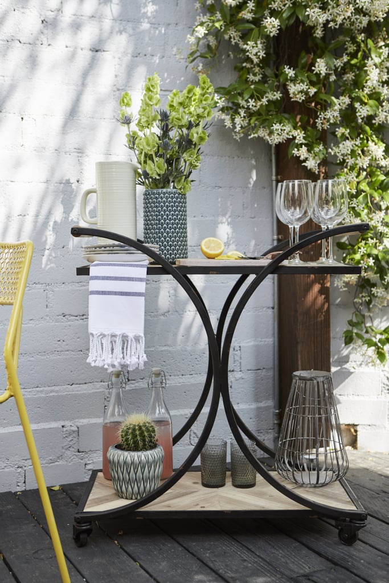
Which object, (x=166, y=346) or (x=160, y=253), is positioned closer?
(x=160, y=253)

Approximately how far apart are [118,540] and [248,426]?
2.98 ft

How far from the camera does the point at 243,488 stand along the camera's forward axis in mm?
2035

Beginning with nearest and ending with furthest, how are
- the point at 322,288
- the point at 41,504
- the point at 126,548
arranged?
the point at 126,548, the point at 41,504, the point at 322,288

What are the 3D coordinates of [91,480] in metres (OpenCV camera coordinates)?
(-0.32, 0.59, 2.07)

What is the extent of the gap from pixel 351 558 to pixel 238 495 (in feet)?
1.22

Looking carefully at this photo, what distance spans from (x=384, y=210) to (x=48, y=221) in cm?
127

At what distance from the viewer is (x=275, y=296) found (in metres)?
2.69

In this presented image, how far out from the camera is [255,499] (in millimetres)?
1939

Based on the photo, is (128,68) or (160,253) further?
(128,68)

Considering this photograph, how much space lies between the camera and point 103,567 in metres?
1.73

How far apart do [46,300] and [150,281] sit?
0.40 metres

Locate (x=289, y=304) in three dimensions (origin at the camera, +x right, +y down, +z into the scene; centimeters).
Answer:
(38, 5, 262)

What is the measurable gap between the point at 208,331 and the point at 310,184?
509 mm

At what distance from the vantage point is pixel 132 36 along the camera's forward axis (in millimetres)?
2451

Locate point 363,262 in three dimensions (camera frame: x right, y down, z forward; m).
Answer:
(0.65, -0.11, 2.54)

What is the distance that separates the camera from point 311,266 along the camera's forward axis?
69.4 inches

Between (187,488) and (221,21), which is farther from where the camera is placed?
(221,21)

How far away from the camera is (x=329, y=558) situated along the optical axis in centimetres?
177

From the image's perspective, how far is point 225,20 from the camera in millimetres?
2402

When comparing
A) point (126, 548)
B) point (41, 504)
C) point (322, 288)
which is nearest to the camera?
point (126, 548)

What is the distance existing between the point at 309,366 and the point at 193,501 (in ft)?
2.80

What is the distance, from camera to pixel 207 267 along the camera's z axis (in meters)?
1.80
